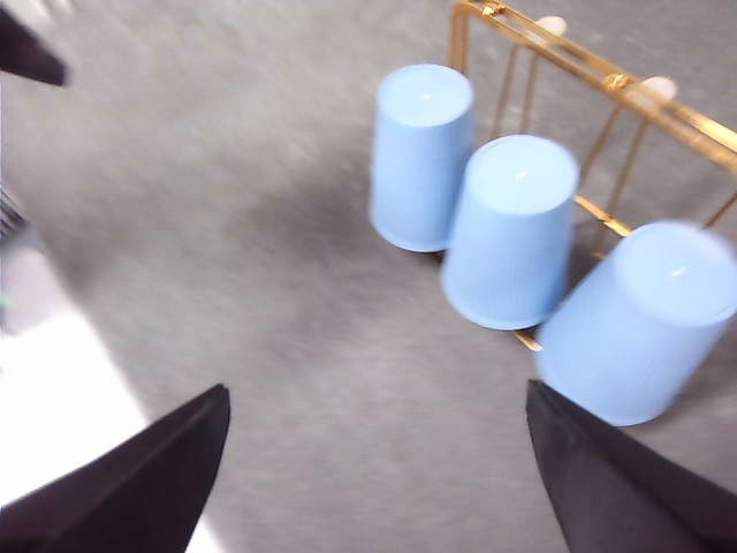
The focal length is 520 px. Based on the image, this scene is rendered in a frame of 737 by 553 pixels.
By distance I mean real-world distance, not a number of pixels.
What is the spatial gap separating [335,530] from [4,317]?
0.341 metres

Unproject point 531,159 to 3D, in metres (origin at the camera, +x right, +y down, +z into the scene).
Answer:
(0.081, -0.061, 0.275)

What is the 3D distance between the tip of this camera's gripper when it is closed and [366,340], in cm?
27.4

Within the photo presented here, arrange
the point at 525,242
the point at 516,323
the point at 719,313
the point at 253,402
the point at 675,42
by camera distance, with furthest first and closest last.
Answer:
the point at 675,42, the point at 253,402, the point at 516,323, the point at 525,242, the point at 719,313

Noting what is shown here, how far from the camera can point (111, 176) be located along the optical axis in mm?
518

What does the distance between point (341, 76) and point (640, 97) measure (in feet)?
1.182

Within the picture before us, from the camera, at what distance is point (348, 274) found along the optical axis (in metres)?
0.429

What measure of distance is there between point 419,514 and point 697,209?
32.2 cm

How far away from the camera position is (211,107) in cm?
55.2

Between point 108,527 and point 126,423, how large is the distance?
0.349m

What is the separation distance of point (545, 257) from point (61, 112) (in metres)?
0.558

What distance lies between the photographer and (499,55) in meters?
0.541

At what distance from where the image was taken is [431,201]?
1.113ft

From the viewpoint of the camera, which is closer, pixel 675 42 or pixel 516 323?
pixel 516 323

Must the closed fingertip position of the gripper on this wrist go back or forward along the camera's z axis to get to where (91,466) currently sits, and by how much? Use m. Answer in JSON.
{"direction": "back", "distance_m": 0.038}

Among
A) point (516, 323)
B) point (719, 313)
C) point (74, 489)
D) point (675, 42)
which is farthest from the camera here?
point (675, 42)

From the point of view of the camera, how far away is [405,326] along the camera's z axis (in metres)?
0.399

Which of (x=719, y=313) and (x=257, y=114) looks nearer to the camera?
(x=719, y=313)

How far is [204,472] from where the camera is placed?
0.107 m

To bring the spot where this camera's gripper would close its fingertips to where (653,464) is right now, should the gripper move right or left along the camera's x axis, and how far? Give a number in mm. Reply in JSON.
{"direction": "right", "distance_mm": 43}

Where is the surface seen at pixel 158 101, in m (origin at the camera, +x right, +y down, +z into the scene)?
(-0.238, -0.188, 0.568)

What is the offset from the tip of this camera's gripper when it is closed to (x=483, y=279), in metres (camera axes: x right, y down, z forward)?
(0.060, -0.027, 0.177)

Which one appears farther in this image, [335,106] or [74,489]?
[335,106]

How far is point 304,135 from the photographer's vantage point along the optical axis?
516 mm

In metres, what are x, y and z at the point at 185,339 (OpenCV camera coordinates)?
(-0.153, 0.052, 0.416)

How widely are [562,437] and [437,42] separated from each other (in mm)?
543

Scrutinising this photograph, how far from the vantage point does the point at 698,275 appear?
21.7 cm
